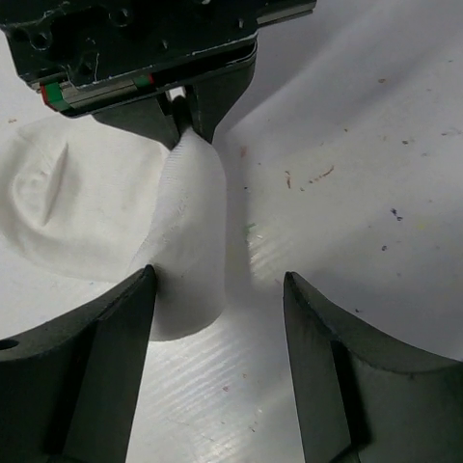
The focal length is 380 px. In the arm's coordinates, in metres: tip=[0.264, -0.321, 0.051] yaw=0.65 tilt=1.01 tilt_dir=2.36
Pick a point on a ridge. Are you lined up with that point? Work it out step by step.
Ridge: at (189, 232)
Going straight down, the gripper lands at: (231, 278)
Offset right in the picture ≈ -0.014 m
Offset up in the picture ≈ 0.018 m
Picture right, in the arm's axes = (cos(yaw), sin(yaw)) = (cos(0.65), sin(0.65)) = (0.796, 0.605)
Picture up, in the arm's axes = (-sin(yaw), cos(yaw)) = (-0.605, 0.796)
Move = offset right * picture right + offset up * picture up = -0.014 * (0.796, 0.605) + 0.018 * (-0.605, 0.796) = (-0.022, 0.006) m
Goal = tip + move = (0.264, -0.321) + (-0.022, 0.006) = (0.242, -0.315) m
Length of the move = sqrt((-0.022)^2 + 0.006^2) = 0.023 m
Lined up (within 0.02 m)? 0.023 >= 0.02, so no
